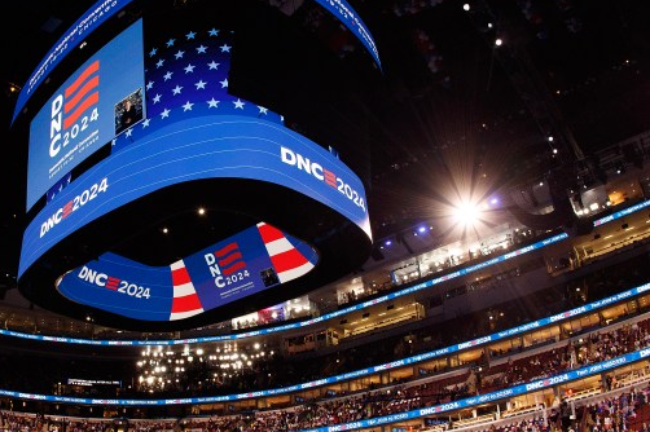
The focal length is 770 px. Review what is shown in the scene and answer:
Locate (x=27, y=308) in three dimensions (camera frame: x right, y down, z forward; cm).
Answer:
(-1759, 545, 4357)

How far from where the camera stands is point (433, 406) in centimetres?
3758

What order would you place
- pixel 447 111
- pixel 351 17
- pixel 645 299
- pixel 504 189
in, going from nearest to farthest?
pixel 351 17
pixel 447 111
pixel 504 189
pixel 645 299

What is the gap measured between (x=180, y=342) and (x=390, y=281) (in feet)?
44.0

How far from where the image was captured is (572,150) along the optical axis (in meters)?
23.9

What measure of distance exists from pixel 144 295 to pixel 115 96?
4293 mm

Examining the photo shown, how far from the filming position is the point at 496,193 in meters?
27.8

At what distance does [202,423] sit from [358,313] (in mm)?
11428

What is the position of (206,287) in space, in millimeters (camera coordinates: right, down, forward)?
(-2222, 1334, 14088)

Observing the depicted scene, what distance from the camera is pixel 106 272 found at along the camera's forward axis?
45.6ft

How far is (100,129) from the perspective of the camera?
11.4 m

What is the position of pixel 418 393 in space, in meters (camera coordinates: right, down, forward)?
(4.79, 9.31, 40.68)

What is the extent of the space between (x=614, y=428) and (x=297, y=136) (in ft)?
73.9

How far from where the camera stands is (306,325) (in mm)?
47014

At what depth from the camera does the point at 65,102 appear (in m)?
12.6

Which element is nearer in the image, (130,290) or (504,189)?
(130,290)

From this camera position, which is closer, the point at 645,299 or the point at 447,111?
the point at 447,111

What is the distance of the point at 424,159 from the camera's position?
25721 millimetres

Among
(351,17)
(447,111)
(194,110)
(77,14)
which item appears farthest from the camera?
(447,111)

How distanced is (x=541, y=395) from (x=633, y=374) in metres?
3.97

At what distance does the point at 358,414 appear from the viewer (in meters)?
40.3

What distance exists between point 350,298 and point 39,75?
33.5 m

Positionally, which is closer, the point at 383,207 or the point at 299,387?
the point at 383,207
